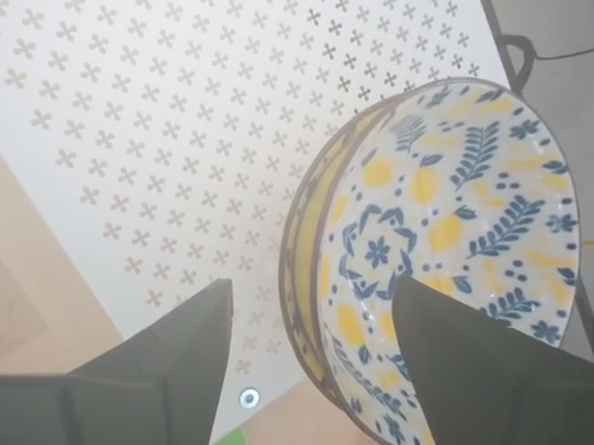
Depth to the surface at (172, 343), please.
Roughly 6.7 cm.
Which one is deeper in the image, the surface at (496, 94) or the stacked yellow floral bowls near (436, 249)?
The stacked yellow floral bowls near (436, 249).
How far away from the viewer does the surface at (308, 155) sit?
Roughly 19.4 cm.
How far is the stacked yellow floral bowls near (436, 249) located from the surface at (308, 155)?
Roughly 7.2 cm.
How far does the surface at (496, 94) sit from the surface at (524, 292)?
Roughly 7.7 cm.
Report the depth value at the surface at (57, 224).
Roughly 15.7 cm.
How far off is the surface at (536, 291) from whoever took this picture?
Roughly 15.5 cm.
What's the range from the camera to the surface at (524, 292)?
Roughly 15.7 cm.
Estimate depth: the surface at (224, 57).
Roughly 17.6 cm.
